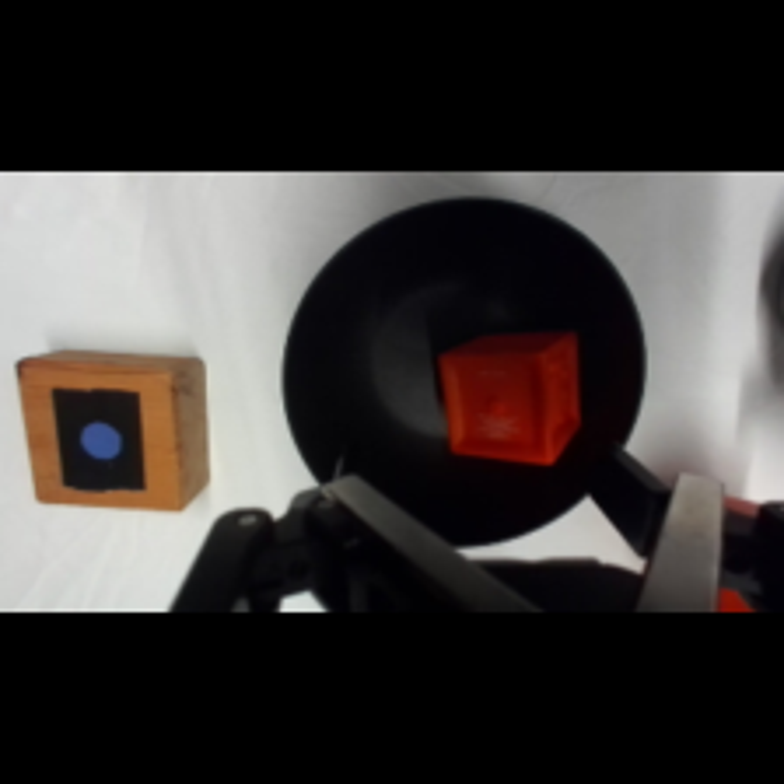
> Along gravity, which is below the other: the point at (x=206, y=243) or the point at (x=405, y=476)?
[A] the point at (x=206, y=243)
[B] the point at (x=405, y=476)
[A] the point at (x=206, y=243)
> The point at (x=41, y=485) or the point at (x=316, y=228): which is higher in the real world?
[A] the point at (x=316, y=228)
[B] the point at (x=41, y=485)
[B] the point at (x=41, y=485)
